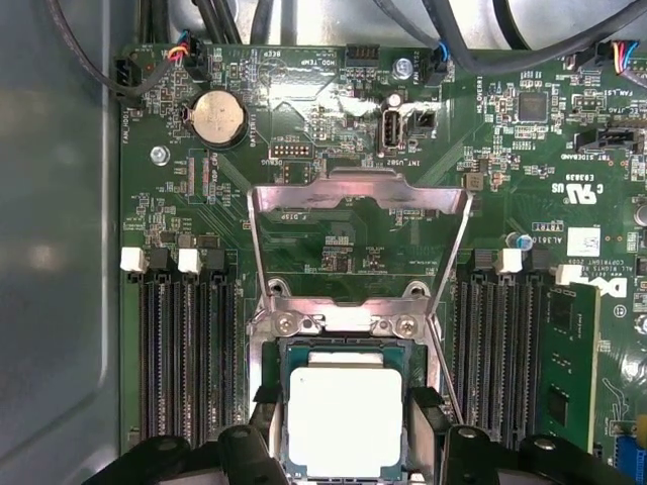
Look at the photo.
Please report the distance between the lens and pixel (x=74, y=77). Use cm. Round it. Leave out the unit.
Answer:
13
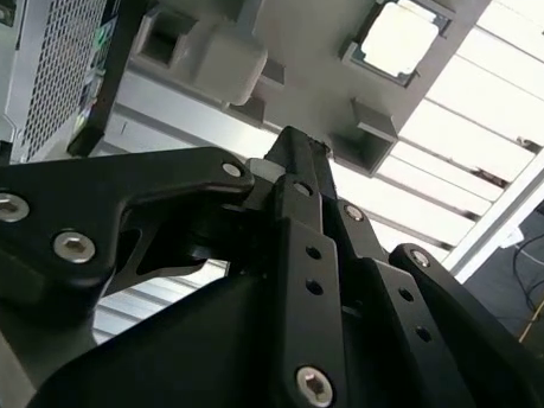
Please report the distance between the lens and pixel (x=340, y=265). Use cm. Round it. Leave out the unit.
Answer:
11
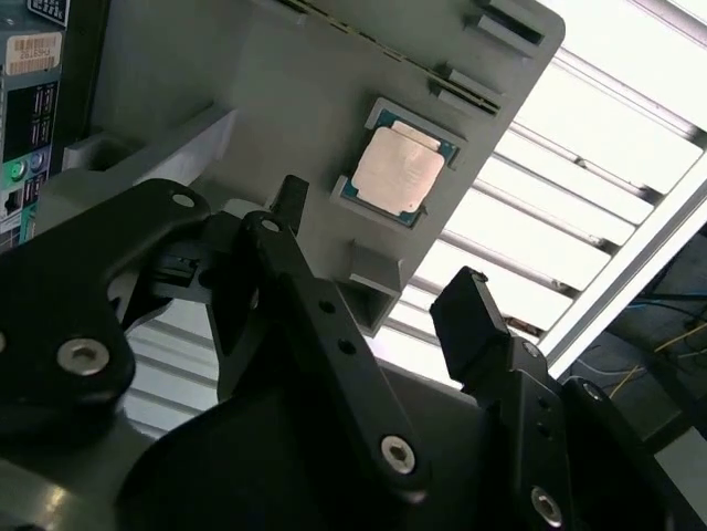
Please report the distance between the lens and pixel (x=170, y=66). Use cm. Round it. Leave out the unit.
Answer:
23
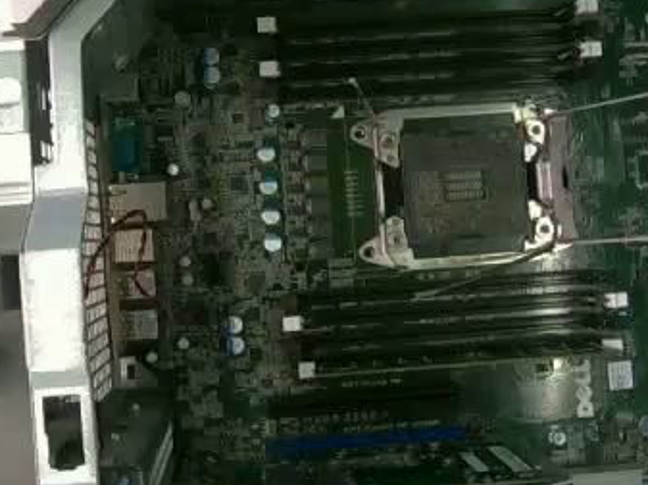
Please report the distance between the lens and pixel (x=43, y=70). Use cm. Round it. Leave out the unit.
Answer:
21
